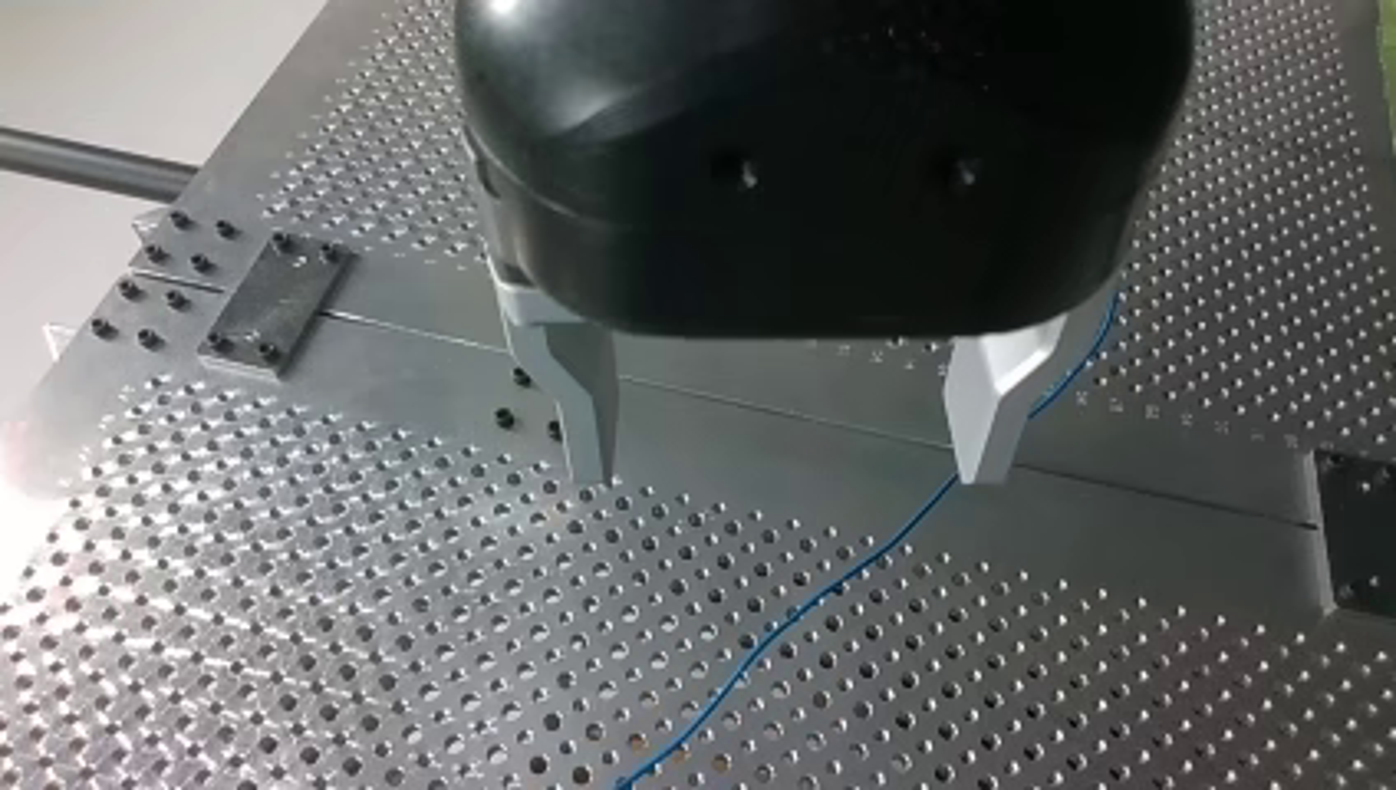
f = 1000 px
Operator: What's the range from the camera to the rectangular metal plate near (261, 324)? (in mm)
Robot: around 579 millimetres
